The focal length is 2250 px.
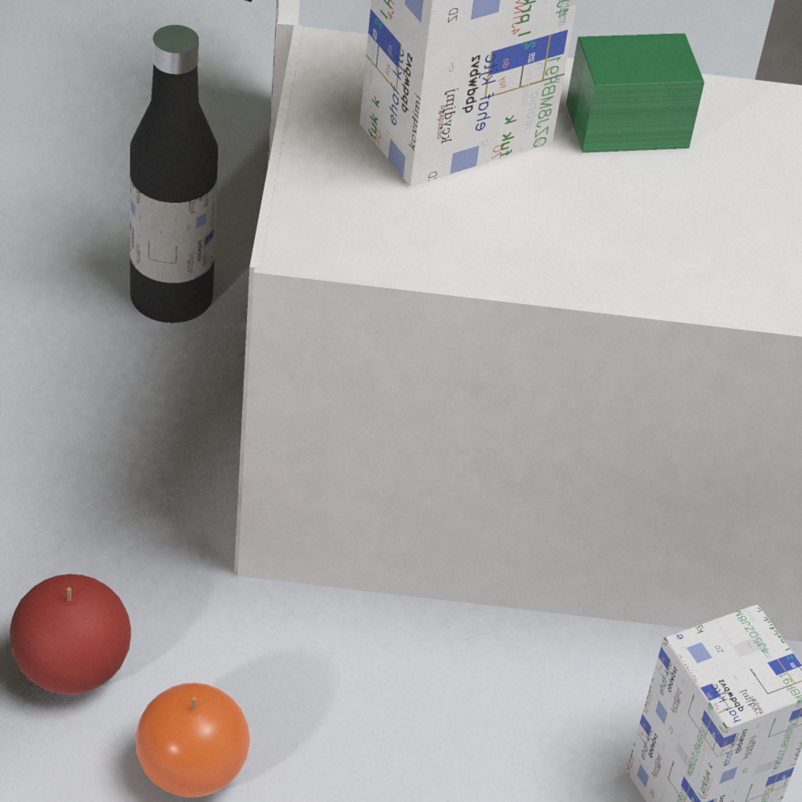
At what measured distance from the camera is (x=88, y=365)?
157.9cm

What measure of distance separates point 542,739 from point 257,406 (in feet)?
0.898

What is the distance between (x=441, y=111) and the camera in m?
1.293

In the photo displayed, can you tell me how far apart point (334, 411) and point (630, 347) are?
18.4 centimetres

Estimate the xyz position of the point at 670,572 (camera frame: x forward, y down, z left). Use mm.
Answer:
(1424, 108, -170)

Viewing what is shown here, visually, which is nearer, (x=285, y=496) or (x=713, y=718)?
(x=713, y=718)

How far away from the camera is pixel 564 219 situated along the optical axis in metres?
1.318

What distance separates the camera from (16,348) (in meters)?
1.584

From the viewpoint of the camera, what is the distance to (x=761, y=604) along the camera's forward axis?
1.440m

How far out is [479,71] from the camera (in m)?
1.286

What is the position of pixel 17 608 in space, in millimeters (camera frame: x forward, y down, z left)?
(1366, 126, 232)

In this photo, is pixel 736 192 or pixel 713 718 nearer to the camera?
pixel 713 718

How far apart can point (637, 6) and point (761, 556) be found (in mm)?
675

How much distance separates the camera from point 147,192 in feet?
5.018

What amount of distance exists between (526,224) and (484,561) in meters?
0.238

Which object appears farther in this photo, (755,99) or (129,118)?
(129,118)

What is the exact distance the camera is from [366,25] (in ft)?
6.142
